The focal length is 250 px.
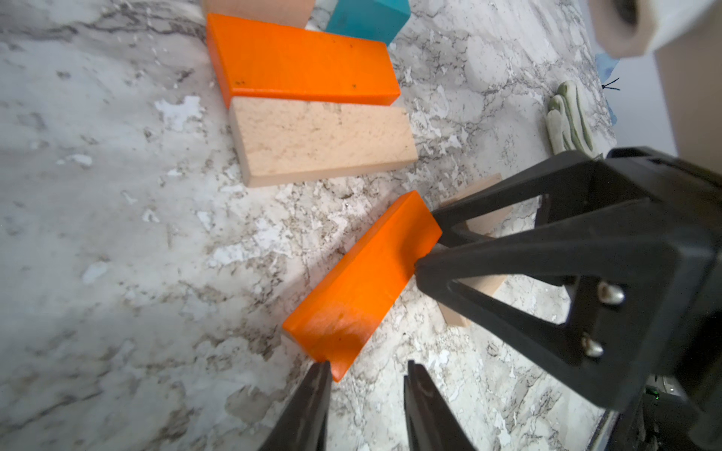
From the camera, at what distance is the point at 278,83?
103 mm

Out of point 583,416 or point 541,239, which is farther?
point 583,416

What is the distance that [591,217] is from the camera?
3.18 inches

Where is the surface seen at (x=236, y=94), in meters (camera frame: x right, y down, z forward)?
(-0.047, -0.047, 0.095)

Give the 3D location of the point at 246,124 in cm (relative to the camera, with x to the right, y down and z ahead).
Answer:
(-4.3, -3.6, 9.4)

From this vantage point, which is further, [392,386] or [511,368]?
[511,368]

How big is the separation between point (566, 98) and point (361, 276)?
0.352m

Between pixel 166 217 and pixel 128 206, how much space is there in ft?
0.034

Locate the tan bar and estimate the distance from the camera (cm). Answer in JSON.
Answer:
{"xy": [324, 142], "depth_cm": 11.0}

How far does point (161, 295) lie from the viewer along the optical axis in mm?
84

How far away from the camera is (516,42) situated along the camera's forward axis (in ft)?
0.905

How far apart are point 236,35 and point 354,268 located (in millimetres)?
96

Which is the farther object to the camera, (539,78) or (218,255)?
(539,78)

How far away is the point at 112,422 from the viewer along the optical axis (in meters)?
0.073

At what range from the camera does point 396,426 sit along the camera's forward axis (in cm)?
12.3

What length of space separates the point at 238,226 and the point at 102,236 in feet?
0.127

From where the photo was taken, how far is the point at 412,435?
82mm

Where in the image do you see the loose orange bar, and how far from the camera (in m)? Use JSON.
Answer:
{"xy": [363, 274], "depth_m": 0.107}

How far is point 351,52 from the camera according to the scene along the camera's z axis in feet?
0.412
